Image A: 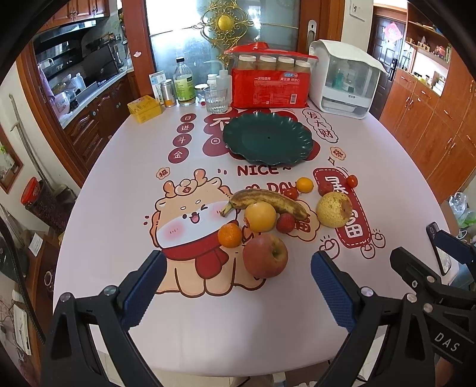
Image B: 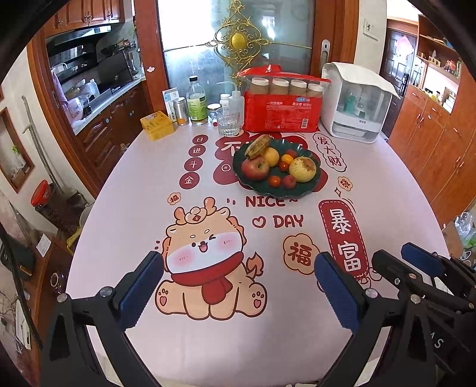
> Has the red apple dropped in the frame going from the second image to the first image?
yes
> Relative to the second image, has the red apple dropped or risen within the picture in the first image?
dropped
